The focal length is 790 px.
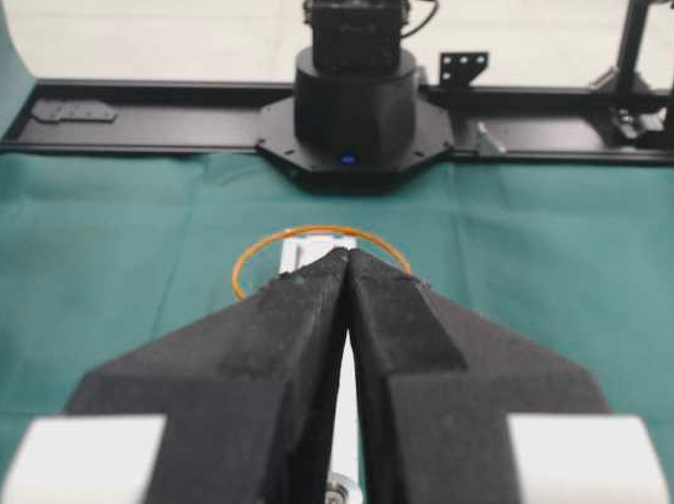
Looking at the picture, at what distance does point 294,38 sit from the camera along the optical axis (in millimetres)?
2839

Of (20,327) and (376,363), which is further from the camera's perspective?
(20,327)

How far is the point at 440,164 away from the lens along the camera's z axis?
28.74 inches

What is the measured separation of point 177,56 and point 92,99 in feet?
6.432

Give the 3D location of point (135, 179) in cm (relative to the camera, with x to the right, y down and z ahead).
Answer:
(-17.7, -6.4, 69.0)

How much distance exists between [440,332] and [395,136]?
636mm

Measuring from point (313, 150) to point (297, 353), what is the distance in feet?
2.113

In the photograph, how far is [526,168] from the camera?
0.732 m

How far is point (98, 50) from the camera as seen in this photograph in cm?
267.8

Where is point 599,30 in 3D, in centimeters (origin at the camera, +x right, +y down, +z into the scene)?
(105.3, -89.2, 313.8)

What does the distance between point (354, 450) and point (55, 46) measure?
100.35 inches

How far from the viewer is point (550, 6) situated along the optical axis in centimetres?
332.4

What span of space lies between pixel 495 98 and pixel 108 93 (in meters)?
0.416

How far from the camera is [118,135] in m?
0.758

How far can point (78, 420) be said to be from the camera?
0.188 feet

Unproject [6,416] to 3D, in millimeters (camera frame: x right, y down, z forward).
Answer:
(-194, 97, 462)

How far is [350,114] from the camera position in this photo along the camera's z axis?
68.1cm

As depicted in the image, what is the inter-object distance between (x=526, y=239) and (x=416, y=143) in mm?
149

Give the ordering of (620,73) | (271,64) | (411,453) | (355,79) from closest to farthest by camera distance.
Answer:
(411,453) → (355,79) → (620,73) → (271,64)

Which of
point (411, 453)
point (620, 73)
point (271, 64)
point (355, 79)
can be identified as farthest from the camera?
point (271, 64)

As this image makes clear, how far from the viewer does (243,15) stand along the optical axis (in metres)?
3.037

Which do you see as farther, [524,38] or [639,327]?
[524,38]

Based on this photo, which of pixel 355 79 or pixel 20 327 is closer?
pixel 20 327
